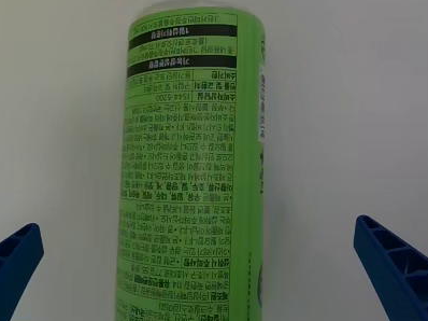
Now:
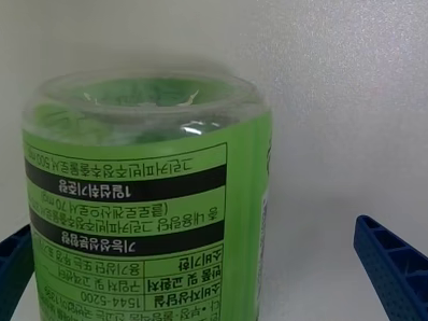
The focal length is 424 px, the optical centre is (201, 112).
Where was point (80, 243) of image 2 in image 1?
[159, 65]
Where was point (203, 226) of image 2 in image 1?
[225, 55]
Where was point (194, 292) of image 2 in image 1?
[219, 94]
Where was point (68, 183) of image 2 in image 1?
[156, 32]
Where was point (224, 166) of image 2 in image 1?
[235, 26]
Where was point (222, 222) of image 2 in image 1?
[235, 57]
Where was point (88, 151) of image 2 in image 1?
[168, 12]
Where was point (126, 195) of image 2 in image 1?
[186, 32]
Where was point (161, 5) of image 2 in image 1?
[203, 5]
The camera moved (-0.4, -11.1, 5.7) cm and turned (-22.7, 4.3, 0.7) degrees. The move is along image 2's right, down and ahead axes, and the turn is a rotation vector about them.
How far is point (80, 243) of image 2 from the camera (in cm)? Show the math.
In image 1: (159, 65)
Lens distortion: small
Without the rotation = (159, 65) rotated by (22.7, -4.3, -0.7) degrees = (116, -124)
Parallax in y = -124 − 243 = -367 px
Pixels from centre = -124 − 112 = -236 px
Depth = (focal length × move down − pixels from centre × move ahead) / parallax = (424 × (-11.1) − (-236) × 5.7) / (-367) = (-4706.4 − (-1345.2)) / (-367) = -3361.2 / (-367) = 9.2 cm
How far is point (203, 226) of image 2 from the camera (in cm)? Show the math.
In image 1: (225, 55)
Lens distortion: small
Without the rotation = (225, 55) rotated by (22.7, -4.3, -0.7) degrees = (192, -136)
Parallax in y = -136 − 226 = -362 px
Pixels from centre = -136 − 112 = -248 px
Depth = (focal length × move down − pixels from centre × move ahead) / parallax = (424 × (-11.1) − (-248) × 5.7) / (-362) = (-4706.4 − (-1413.6)) / (-362) = -3292.8 / (-362) = 9.1 cm
